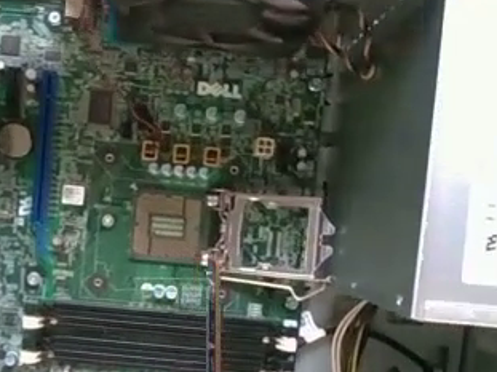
Operator: From this photo, how wide is the square processor socket @ 170,219 (meters)?
Robot: From the image, the width of the square processor socket @ 170,219 is estimated at 0.041 meters.
